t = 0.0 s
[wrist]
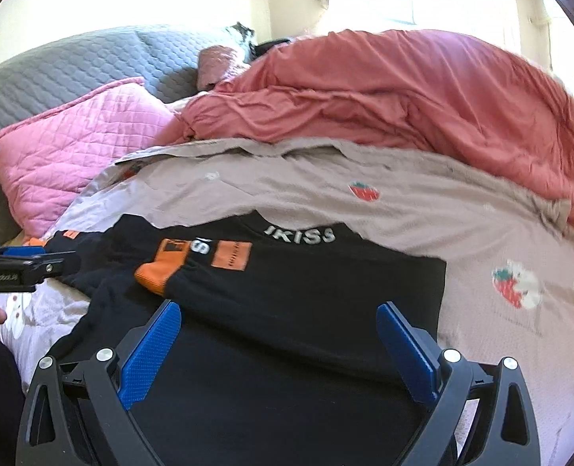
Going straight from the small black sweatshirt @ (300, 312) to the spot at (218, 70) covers 115 centimetres.
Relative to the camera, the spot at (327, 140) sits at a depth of 51 centimetres.
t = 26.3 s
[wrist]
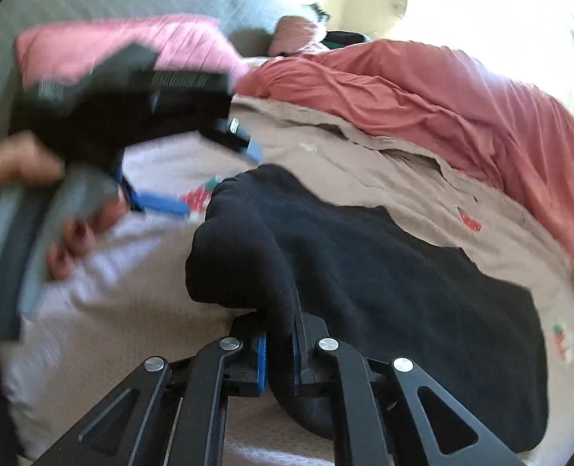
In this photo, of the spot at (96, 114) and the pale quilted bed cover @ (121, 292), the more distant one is the pale quilted bed cover @ (121, 292).
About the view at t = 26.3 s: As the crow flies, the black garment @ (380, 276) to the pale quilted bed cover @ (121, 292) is 20 centimetres.
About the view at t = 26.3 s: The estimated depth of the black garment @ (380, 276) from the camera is 18 centimetres.
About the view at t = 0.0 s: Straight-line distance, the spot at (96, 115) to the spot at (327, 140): 72 centimetres.
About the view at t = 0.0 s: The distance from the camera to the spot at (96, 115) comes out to 53 centimetres.
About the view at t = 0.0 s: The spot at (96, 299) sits 21 centimetres from the camera.
